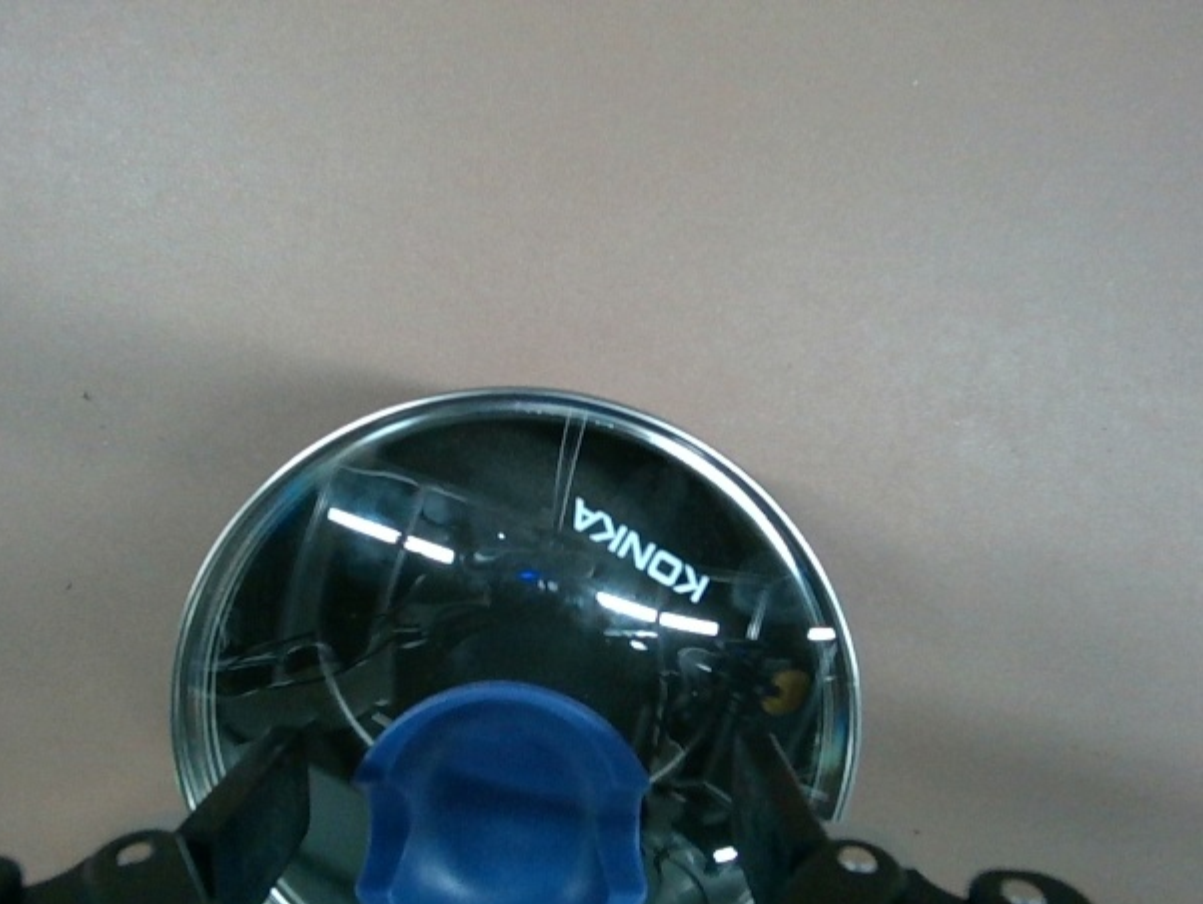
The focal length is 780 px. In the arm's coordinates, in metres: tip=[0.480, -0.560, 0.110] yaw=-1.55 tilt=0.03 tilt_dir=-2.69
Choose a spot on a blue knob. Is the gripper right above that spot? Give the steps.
Blue knob: at (500, 817)
Where the gripper would land: (521, 781)
Offset right in the image ≈ -0.003 m
Offset up in the image ≈ 0.000 m
Image right, in the arm's axes = (cos(yaw), sin(yaw)) = (cos(-1.55), sin(-1.55)) = (0.021, -1.000)
Image up, in the arm's axes = (-sin(yaw), cos(yaw)) = (1.000, 0.021)
Move = offset right × image right + offset up × image up = -0.003 × (0.021, -1.000) + 0.000 × (1.000, 0.021) = (0.000, 0.003) m
Target = tip + move = (0.480, -0.560) + (0.000, 0.003) = (0.480, -0.557) m
Length of the move = √(0.000² + 0.003²) = 0.003 m
Lined up (within 0.02 m)? 0.003 < 0.02, so yes
